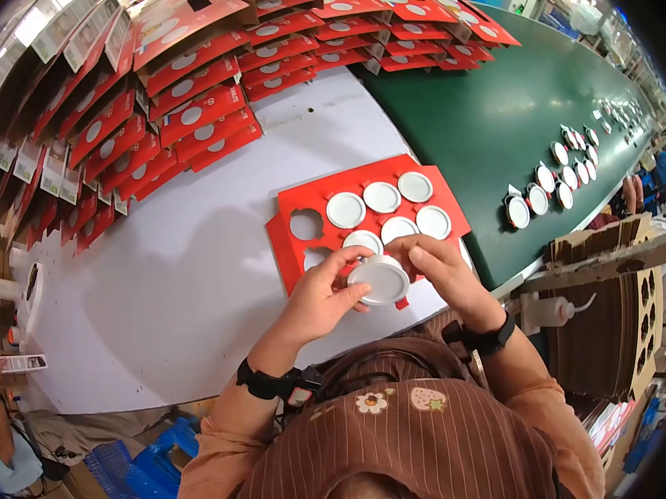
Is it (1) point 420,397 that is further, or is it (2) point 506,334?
(2) point 506,334

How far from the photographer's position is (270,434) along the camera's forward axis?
273 millimetres

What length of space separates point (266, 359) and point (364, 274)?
0.494 ft

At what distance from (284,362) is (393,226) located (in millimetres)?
314

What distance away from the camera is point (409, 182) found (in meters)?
0.500

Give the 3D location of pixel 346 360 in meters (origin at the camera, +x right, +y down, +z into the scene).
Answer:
(0.024, 0.176, 0.380)

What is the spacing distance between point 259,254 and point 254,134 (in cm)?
26.5

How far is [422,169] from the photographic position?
518mm

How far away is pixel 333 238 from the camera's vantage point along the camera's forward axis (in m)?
0.470

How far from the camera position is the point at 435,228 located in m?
0.472

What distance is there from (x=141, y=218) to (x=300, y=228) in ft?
1.456

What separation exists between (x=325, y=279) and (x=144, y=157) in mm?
429

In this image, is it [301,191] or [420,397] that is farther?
[301,191]

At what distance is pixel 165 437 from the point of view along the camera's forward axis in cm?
82.1

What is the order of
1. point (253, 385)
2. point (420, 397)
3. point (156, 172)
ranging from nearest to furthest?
point (420, 397)
point (253, 385)
point (156, 172)

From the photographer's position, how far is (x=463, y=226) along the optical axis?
0.486 m

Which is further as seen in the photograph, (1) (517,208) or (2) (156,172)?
(1) (517,208)

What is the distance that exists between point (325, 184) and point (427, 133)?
0.294 m

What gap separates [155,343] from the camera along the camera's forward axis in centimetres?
47.1

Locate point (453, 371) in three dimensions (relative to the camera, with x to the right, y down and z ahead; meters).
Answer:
(0.200, 0.194, 0.348)

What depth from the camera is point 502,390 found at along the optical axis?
0.839 ft

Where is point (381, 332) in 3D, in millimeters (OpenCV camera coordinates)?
(95, 158, 466)

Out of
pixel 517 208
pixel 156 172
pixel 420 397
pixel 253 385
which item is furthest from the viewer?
pixel 517 208
